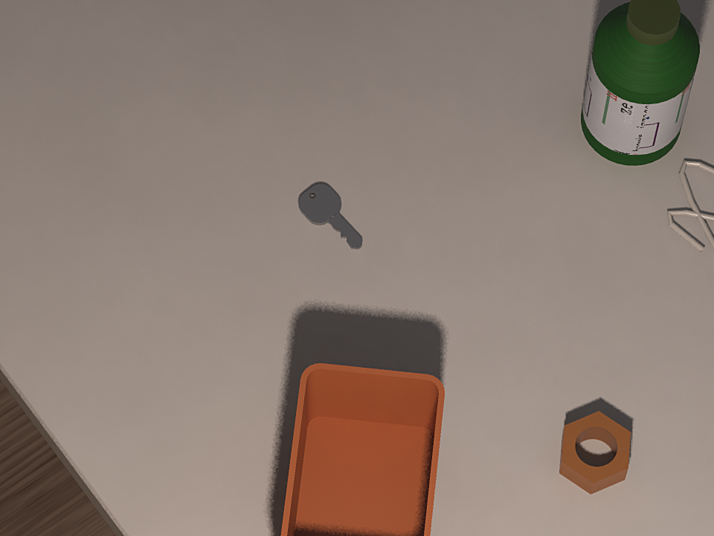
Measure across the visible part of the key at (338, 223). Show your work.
True size ≈ 4.9 cm
Endpoints: (306, 191), (361, 246)
Size in pixels = sqrt((361 - 306)^2 + (246 - 191)^2) = 78 px
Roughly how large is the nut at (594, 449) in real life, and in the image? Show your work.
True size ≈ 4.8 cm
Endpoints: (591, 494), (598, 410)
Size in pixels = sqrt((598 - 591)^2 + (494 - 410)^2) = 84 px
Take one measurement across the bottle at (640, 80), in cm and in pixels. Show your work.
True size ≈ 6.1 cm
Endpoints: (588, 70), (690, 90)
Size in pixels = sqrt((690 - 588)^2 + (90 - 70)^2) = 104 px
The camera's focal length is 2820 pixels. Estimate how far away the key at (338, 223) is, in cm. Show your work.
Depth = focal length * true size / size in pixels = 2820 * 4.9 / 78 = 177.2 cm
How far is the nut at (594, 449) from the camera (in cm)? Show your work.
Depth = focal length * true size / size in pixels = 2820 * 4.8 / 84 = 161.1 cm
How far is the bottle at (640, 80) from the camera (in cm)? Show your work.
Depth = focal length * true size / size in pixels = 2820 * 6.1 / 104 = 165.4 cm
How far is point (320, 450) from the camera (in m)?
1.65
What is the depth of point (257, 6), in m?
1.77
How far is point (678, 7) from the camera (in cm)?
161.3
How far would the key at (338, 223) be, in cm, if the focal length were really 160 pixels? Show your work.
Depth = focal length * true size / size in pixels = 160 * 4.9 / 78 = 10.1 cm
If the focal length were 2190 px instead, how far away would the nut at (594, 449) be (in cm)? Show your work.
Depth = focal length * true size / size in pixels = 2190 * 4.8 / 84 = 125.1 cm
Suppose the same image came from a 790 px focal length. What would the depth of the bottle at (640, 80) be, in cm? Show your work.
Depth = focal length * true size / size in pixels = 790 * 6.1 / 104 = 46.3 cm
